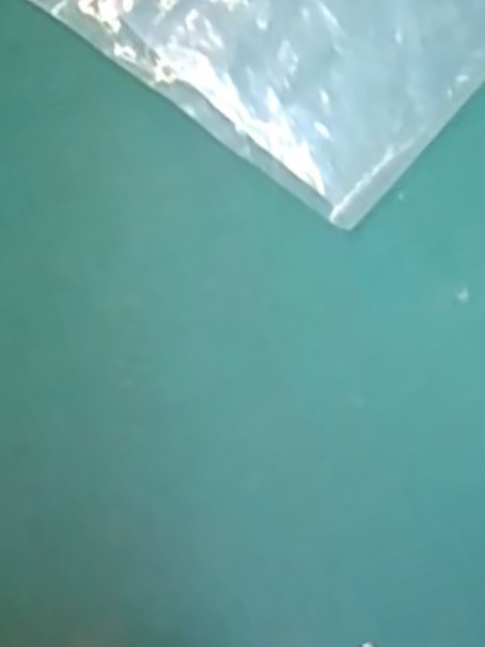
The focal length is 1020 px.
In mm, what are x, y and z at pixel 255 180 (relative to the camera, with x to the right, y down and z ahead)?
(4, -46, 325)

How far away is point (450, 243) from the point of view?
0.31 meters

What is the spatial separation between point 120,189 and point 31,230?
30 millimetres

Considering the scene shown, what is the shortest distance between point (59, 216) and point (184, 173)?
4.1cm

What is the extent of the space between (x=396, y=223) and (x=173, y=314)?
0.07m

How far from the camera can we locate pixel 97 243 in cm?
31.9

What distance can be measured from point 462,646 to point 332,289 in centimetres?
10.1

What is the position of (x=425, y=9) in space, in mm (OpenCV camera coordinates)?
(63, -108, 337)

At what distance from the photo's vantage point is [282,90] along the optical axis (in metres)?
0.32

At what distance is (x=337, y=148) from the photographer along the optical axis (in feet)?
1.05

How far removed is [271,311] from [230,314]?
0.040 feet

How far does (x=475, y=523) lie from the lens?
0.28 metres

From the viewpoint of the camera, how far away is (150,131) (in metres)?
0.34

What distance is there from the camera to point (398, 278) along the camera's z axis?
31.0 centimetres

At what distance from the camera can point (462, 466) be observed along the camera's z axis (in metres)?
0.29

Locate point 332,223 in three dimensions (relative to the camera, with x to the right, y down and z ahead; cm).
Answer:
(2.8, -3.1, 31.6)

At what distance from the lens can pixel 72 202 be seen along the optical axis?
0.33 metres
